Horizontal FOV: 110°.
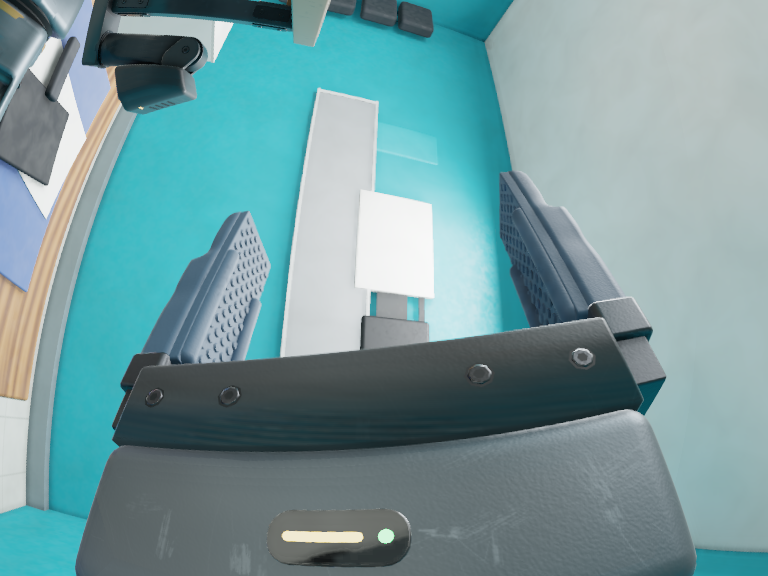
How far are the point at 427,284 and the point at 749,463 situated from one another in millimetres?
2121

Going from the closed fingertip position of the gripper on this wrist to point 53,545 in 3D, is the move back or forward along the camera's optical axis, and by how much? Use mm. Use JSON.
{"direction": "forward", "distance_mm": 874}

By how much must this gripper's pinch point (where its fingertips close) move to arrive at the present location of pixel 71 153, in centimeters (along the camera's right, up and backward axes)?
(-76.8, 30.6, -58.2)

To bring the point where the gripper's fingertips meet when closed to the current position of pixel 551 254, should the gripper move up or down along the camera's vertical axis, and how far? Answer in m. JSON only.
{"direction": "down", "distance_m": 0.017}

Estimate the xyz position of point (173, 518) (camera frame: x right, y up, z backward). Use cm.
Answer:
(-3.2, -3.5, -4.7)

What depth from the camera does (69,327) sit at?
1.790 m

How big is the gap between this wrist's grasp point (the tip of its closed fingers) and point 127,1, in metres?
0.471

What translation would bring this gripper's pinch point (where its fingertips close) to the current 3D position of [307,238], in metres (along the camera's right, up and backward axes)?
(-0.468, 0.279, -2.266)

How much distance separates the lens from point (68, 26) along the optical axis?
17.6 cm

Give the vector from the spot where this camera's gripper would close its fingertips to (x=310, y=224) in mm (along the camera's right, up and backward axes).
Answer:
(-458, 372, -2303)

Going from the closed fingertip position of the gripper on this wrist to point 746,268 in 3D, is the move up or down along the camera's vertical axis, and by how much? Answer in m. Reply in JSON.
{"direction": "up", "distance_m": 0.062}

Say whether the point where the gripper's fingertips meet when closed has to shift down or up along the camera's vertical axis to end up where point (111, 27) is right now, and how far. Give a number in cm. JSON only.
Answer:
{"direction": "up", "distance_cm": 30.0}

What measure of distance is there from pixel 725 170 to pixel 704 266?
0.494 m

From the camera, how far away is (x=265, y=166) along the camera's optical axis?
8.295 feet

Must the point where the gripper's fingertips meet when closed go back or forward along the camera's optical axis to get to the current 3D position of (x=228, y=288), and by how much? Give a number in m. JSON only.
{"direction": "back", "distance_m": 0.029}

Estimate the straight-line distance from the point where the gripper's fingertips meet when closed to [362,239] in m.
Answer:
2.397

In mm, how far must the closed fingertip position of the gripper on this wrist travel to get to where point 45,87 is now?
864

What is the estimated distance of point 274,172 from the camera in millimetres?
2536

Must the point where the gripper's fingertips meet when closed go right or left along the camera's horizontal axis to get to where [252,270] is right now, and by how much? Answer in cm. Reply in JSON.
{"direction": "left", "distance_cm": 4.6}
